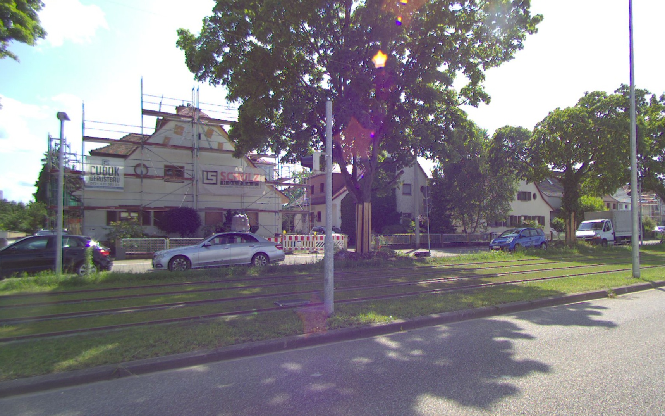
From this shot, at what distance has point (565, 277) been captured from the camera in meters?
10.4

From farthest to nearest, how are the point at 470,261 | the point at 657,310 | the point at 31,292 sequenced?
the point at 470,261 → the point at 31,292 → the point at 657,310

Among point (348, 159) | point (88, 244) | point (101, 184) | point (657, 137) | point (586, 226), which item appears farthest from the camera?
point (657, 137)

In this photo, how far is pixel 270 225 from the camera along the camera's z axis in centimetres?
2947

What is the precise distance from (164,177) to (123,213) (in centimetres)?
331

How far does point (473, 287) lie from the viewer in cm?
918

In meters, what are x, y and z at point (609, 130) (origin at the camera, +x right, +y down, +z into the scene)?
(16.00, -4.30, 21.34)

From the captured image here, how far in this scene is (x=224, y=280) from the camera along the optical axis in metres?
10.8

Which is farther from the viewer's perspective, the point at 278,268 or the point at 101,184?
the point at 101,184

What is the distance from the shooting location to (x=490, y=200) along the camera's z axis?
3159cm

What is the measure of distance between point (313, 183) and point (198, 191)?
1209 centimetres

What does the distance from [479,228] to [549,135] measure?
1202 cm

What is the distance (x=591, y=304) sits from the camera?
729 cm

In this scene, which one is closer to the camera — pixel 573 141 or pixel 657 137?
pixel 573 141

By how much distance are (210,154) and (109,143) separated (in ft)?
21.7

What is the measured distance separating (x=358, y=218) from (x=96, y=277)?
1010 cm

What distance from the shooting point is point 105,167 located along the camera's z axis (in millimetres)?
23837

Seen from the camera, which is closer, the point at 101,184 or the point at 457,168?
the point at 101,184

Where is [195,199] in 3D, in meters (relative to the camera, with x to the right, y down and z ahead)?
(-9.51, -0.57, 27.05)

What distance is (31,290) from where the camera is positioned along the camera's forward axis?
928 centimetres

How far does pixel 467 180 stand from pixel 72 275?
27936 millimetres

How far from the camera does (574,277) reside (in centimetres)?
1024

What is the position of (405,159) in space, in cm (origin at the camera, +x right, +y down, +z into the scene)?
(294, -184, 1514)
